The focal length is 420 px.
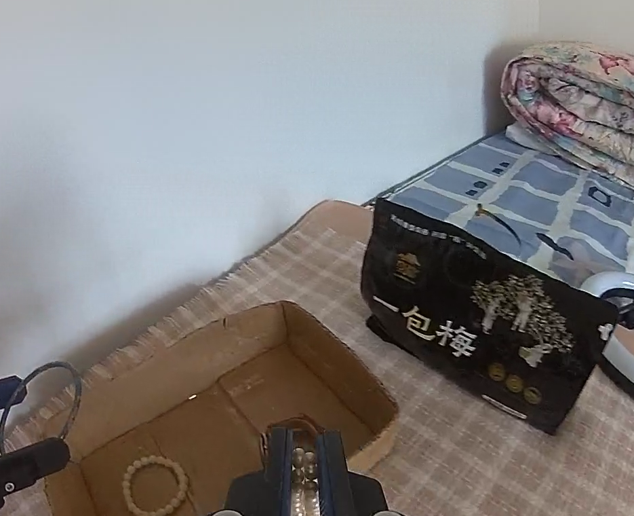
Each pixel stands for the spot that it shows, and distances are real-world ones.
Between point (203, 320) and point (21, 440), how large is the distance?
251 mm

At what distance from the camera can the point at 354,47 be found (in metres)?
0.58

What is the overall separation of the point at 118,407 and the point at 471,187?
71.8 centimetres

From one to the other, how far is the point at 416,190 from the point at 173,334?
0.51m

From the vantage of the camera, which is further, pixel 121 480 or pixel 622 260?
pixel 622 260

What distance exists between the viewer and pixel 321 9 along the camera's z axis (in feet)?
1.66

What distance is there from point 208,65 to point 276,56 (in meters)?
0.10

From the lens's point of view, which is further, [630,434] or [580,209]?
[580,209]

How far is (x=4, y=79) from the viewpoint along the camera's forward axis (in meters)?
0.26

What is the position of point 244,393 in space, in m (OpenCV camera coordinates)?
(-0.067, 0.124, 0.366)

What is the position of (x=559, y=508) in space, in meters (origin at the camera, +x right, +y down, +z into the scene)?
(0.207, 0.194, 0.256)

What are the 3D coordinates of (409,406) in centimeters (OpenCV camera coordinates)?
(8.7, 13.3, 35.9)

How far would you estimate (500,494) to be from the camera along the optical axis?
277 mm

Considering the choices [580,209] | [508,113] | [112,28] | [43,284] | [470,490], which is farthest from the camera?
[508,113]

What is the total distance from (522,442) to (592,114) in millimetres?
877

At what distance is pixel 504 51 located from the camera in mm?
1002

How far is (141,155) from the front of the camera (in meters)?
0.40

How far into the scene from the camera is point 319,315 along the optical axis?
1.529ft

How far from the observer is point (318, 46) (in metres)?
0.53

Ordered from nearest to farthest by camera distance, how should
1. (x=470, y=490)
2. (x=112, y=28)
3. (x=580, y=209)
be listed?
(x=470, y=490) < (x=112, y=28) < (x=580, y=209)

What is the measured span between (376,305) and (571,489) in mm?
260

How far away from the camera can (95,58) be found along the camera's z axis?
12.71 inches

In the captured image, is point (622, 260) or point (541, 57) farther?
point (541, 57)
